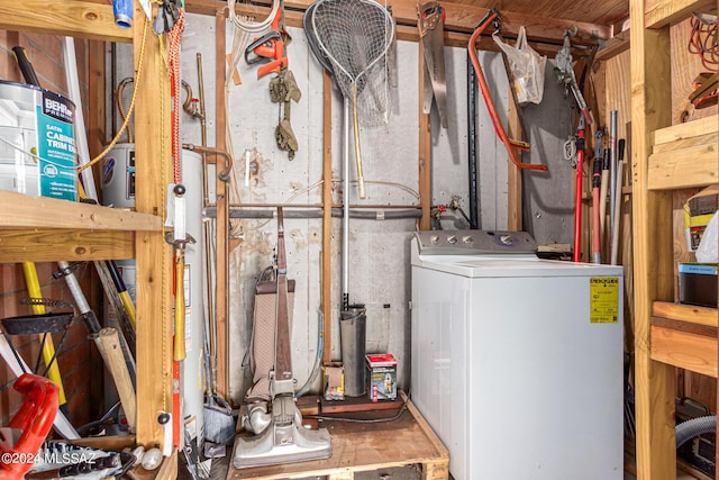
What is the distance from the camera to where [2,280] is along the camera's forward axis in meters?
1.04

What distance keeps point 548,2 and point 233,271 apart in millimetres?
2418

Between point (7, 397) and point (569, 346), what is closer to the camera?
point (7, 397)

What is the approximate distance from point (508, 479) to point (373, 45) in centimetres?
212

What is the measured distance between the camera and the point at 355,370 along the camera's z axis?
2.00 m

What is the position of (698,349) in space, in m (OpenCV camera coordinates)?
(0.66, 0.21, 0.73)

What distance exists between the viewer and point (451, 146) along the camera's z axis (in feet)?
7.57

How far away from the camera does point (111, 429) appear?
141 centimetres

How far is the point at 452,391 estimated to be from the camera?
1.53m

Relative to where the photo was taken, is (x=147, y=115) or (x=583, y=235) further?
(x=583, y=235)

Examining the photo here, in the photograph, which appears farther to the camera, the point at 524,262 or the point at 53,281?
the point at 524,262

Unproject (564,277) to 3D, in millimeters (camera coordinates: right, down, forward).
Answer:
(796, 144, 1455)

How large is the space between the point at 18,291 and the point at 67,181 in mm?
665

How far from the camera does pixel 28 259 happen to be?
812mm

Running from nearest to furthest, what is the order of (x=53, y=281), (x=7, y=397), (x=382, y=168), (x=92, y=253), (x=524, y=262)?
(x=92, y=253), (x=7, y=397), (x=53, y=281), (x=524, y=262), (x=382, y=168)

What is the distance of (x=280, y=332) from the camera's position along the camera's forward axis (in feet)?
5.53

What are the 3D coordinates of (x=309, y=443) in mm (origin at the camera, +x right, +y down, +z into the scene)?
(-205, 836, 1540)

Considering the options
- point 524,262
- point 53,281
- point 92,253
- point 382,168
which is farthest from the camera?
point 382,168

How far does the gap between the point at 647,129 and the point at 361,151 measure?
1527 mm

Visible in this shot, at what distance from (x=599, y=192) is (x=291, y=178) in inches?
68.1

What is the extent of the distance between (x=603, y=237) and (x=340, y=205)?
156 centimetres

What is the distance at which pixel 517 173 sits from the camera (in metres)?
2.32

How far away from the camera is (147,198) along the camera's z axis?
904 millimetres
